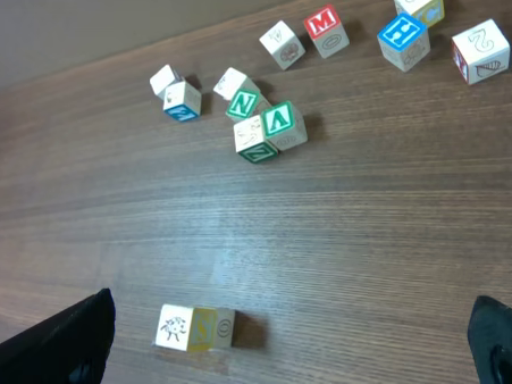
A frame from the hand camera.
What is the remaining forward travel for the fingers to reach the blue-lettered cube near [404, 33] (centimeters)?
25.8 cm

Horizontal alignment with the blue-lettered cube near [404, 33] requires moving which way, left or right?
right

